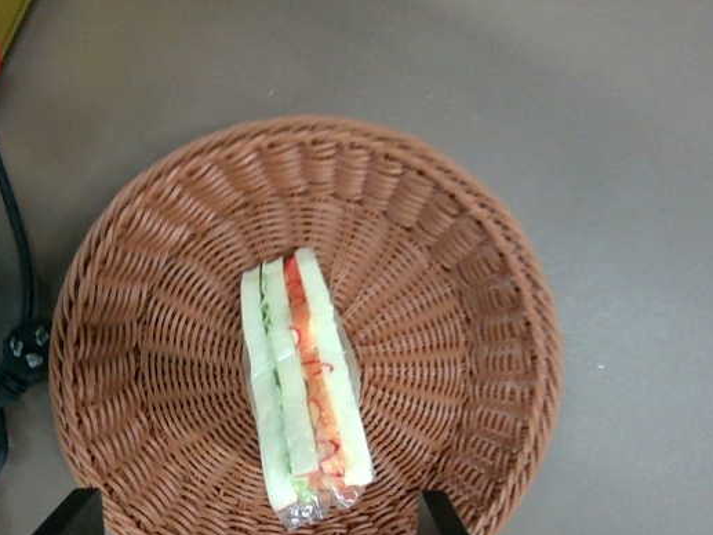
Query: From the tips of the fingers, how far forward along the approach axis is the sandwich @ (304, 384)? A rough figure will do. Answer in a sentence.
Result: The remaining forward travel before the fingers are even with the sandwich @ (304, 384) is 0.10 m.
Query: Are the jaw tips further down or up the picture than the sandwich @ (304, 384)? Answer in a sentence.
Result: In the picture, the jaw tips appear further down.
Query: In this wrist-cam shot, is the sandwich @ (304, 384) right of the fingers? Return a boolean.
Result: True
